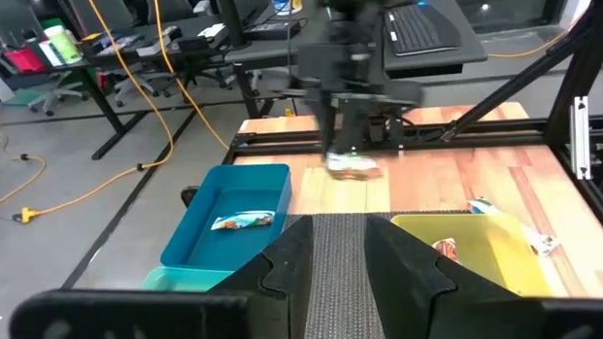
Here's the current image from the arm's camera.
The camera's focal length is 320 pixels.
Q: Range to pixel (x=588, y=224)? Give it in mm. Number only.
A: 508
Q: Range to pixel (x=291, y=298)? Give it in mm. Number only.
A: 61
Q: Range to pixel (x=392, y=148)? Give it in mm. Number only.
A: 725
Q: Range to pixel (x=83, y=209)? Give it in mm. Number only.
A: 2223
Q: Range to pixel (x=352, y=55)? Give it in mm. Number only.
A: 323
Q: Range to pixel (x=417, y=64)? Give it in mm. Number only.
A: 909
